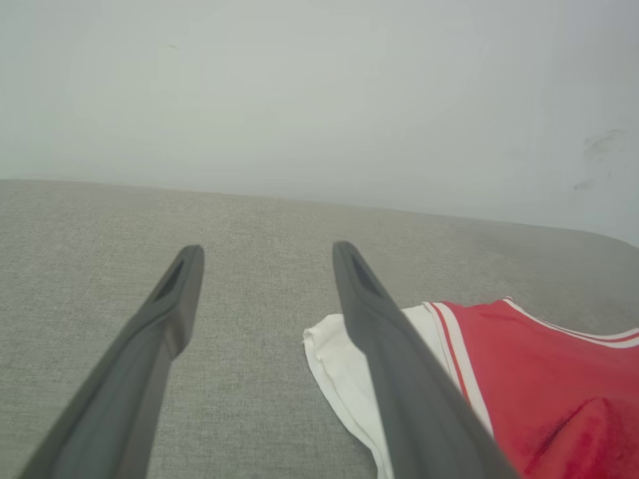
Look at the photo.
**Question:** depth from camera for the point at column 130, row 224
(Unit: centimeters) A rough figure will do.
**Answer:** 33 centimeters.

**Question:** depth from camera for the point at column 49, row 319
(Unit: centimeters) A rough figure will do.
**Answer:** 22 centimeters.

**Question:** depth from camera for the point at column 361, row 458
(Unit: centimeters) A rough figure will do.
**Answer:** 20 centimeters.

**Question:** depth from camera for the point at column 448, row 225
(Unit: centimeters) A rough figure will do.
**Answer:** 48 centimeters.

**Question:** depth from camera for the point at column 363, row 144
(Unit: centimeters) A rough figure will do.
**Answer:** 61 centimeters.

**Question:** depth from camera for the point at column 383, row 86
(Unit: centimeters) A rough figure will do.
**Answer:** 56 centimeters.

